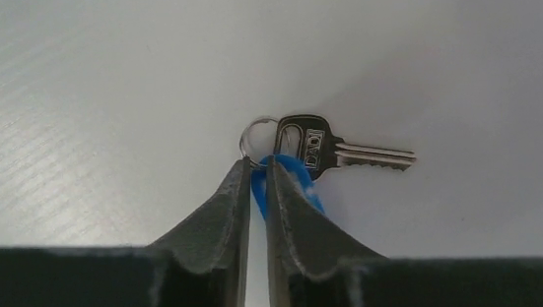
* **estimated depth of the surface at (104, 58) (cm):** 14.5
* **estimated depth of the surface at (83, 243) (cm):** 15.7
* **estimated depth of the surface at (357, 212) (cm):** 16.6
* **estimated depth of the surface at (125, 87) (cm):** 14.8
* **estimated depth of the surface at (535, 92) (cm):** 16.5
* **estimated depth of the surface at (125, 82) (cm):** 14.8
